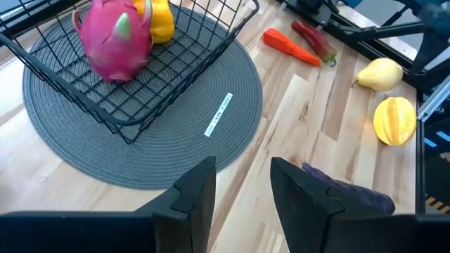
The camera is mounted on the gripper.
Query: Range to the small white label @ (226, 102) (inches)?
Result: Depth: 15.5 inches.
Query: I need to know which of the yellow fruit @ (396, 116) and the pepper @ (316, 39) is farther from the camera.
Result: That would be the pepper.
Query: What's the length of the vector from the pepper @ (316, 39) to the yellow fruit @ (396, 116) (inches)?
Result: Straight line: 9.0 inches.
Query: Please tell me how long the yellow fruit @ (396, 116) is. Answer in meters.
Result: About 0.095 meters.
